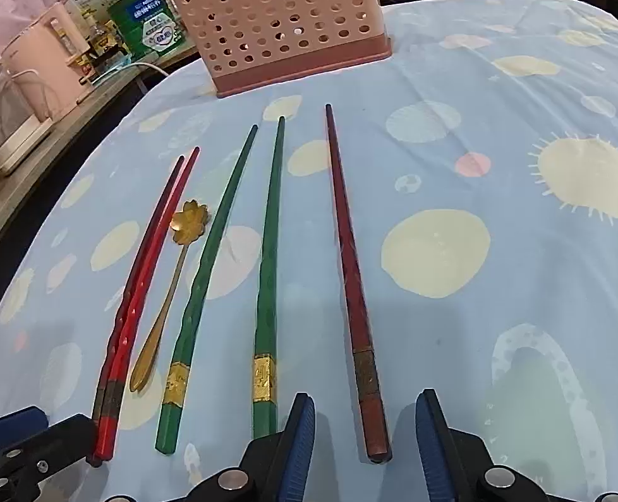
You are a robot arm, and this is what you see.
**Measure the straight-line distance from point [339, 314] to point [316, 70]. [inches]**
11.1 in

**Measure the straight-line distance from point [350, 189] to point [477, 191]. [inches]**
2.6 in

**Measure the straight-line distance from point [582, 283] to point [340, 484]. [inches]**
4.6 in

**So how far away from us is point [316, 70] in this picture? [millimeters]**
352 mm

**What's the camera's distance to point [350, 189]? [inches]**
8.1 in

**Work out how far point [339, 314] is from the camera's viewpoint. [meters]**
0.155 m

